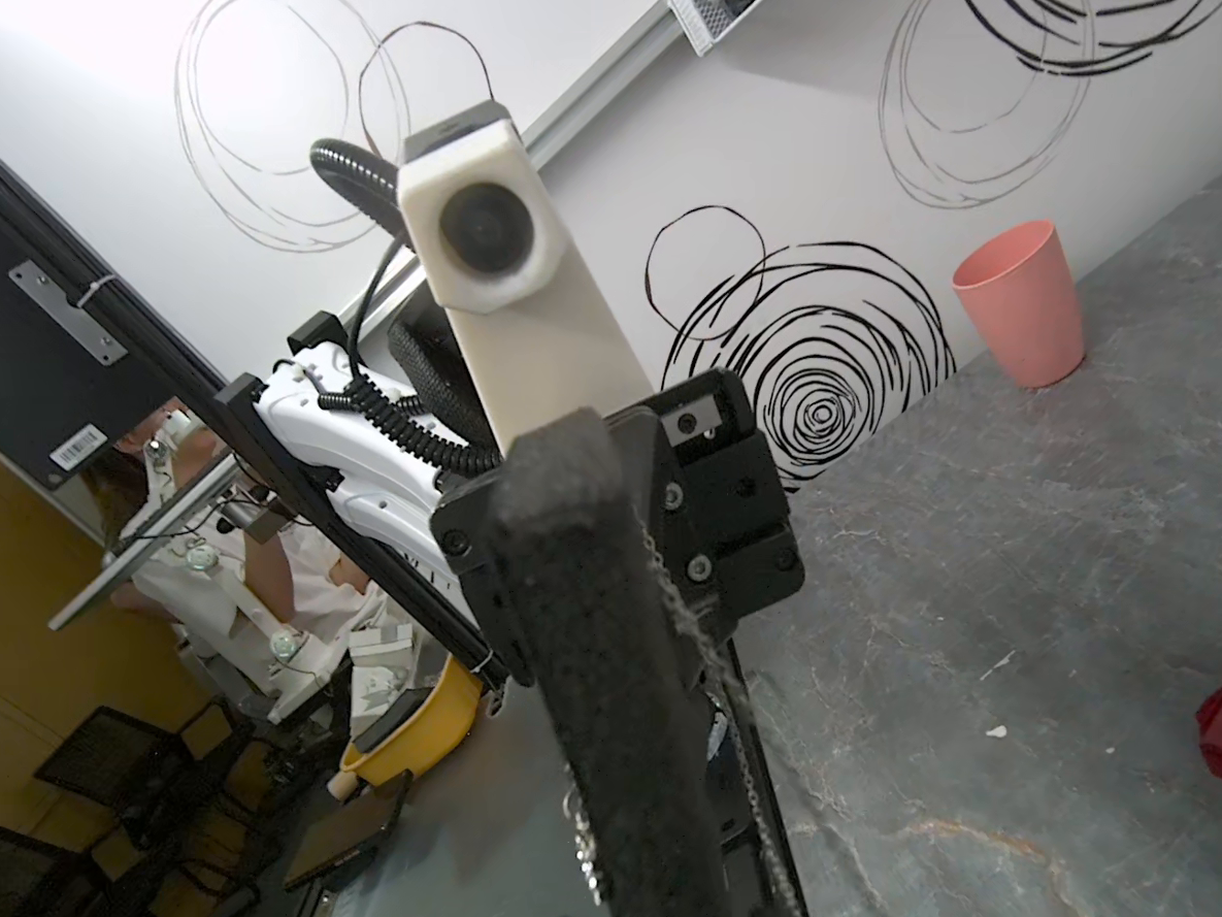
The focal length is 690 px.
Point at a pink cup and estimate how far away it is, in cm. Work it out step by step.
Pixel: (1016, 284)
Edge pixels: (994, 238), (1063, 376)
Apparent size = √((1063 − 994)² + (376 − 238)²) = 154 px
True size ≈ 11.9 cm
Depth = focal length × true size ÷ apparent size = 690 × 11.9 ÷ 154 = 53.3 cm
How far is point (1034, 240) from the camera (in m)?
0.539
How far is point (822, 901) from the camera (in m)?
0.379
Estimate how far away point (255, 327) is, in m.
0.672
